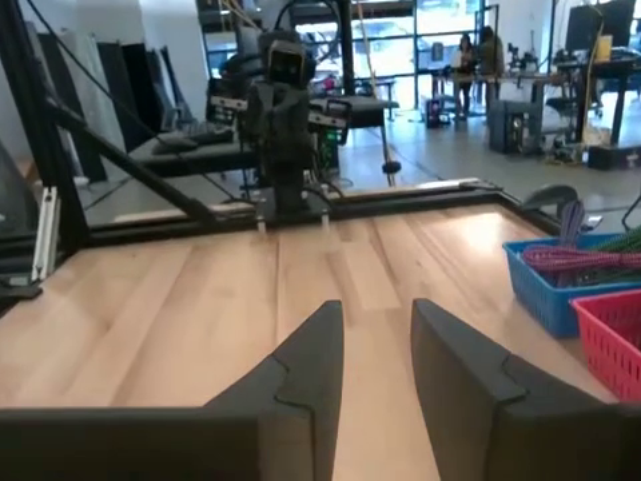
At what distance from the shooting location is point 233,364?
40.0 centimetres

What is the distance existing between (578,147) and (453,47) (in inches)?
70.63

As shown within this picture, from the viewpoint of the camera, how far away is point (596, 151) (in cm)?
396.6

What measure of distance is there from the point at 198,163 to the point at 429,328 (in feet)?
3.801

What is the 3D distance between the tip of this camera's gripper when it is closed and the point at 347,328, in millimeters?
334

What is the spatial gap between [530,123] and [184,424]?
210.91 inches

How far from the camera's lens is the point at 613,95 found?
14.335ft

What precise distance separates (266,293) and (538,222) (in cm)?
41.6

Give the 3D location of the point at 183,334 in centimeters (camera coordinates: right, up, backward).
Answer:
(-14.2, -9.8, -45.5)

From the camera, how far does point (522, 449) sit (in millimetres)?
54

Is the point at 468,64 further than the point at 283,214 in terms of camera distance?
Yes

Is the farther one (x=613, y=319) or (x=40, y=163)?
(x=40, y=163)

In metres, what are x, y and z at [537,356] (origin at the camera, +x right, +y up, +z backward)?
(0.189, -0.101, -0.367)

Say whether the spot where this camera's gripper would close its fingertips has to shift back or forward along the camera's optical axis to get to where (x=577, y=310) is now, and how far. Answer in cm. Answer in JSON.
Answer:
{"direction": "forward", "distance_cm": 22.3}

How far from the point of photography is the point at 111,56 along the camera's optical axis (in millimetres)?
4548

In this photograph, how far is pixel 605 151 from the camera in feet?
12.729

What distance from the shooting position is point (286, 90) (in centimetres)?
53.2

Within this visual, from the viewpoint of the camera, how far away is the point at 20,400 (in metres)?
0.383

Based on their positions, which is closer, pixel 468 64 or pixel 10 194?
pixel 10 194

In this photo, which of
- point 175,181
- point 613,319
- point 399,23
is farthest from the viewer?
point 399,23

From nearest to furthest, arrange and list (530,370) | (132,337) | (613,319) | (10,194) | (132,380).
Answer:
(530,370), (613,319), (132,380), (132,337), (10,194)

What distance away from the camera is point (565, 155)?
168.97 inches

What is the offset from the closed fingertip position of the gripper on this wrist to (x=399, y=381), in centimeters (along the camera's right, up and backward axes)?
(5.1, -9.7, -24.7)

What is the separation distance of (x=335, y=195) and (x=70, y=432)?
781 mm

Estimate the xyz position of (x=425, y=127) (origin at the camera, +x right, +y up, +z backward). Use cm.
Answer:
(132.9, 142.4, -542.8)

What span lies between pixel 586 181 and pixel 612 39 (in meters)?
1.389

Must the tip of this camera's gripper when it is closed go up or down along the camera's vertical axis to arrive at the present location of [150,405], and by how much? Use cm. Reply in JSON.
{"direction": "down", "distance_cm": 11.6}
